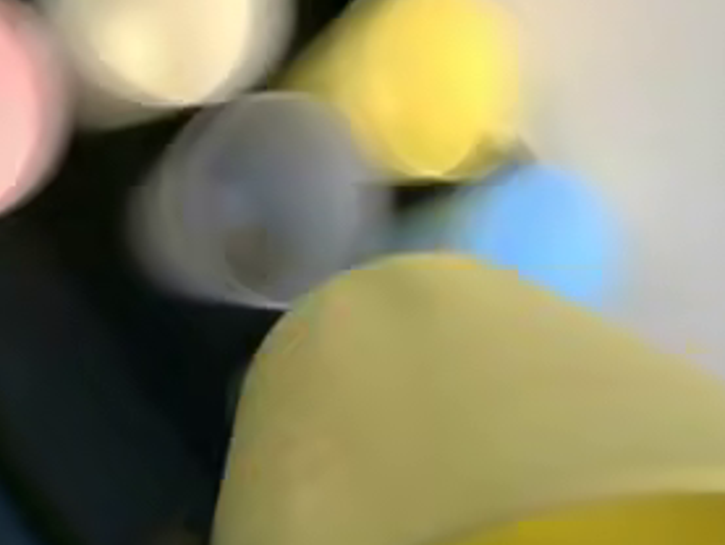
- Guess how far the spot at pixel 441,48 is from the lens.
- From the lens, the spot at pixel 441,48 is about 0.357 meters away.
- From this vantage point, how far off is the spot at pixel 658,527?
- The spot at pixel 658,527 appears at a camera distance of 0.114 meters.
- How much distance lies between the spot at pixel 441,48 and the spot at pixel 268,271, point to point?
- A string stretched from the spot at pixel 441,48 to the spot at pixel 268,271 would measure 0.121 meters.
